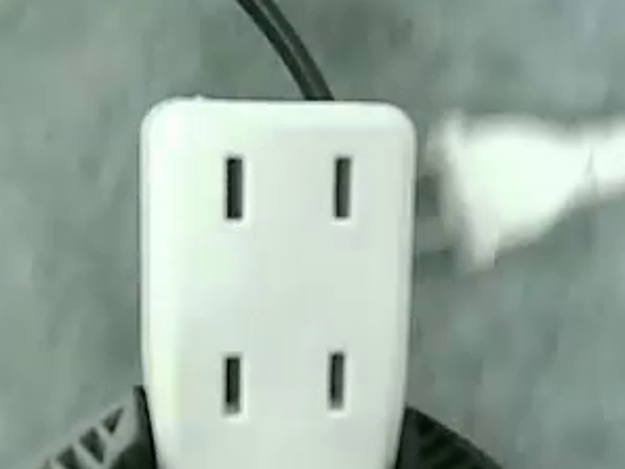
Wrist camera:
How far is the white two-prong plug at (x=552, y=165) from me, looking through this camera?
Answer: 16.2 centimeters
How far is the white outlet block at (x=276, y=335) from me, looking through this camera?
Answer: 11.0 centimeters
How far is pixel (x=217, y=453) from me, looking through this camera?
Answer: 10.9 centimeters
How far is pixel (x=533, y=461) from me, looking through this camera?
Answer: 17.2 centimeters
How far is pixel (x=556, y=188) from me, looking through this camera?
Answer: 16.2 centimeters
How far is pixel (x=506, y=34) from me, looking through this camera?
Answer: 17.7 centimeters
